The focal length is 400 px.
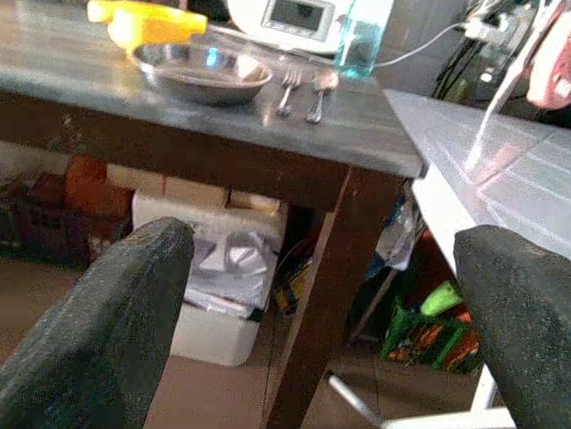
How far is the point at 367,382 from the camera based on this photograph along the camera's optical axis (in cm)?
101.1

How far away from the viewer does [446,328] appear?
943mm

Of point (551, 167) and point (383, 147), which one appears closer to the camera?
point (383, 147)

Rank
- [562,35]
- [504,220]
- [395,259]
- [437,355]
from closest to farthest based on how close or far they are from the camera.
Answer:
[504,220] → [562,35] → [395,259] → [437,355]

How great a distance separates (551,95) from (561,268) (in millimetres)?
685

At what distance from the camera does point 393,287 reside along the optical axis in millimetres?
980

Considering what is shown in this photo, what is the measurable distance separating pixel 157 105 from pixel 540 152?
0.495 metres

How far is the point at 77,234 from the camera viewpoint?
3.536 ft

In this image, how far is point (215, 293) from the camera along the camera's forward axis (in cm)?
83.5

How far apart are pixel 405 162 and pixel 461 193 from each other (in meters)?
0.069

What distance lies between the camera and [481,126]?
59.8 centimetres

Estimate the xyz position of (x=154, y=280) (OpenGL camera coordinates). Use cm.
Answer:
(-2.4, -1.2, -7.5)

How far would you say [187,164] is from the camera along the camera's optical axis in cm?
46.4

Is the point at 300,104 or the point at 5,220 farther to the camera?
the point at 5,220

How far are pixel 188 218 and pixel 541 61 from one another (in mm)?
772

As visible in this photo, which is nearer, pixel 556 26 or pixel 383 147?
pixel 383 147

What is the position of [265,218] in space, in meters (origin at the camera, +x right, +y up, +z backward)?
(-0.050, -0.010, -1.021)

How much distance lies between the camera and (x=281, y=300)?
108.7 cm

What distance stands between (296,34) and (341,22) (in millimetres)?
86

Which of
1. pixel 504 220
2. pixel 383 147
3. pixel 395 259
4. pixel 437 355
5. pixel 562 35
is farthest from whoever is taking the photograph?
pixel 437 355

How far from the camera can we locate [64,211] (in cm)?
104.0

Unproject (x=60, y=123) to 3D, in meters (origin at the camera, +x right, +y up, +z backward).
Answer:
(-0.255, 0.103, -0.450)

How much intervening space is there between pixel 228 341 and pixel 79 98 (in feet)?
2.142
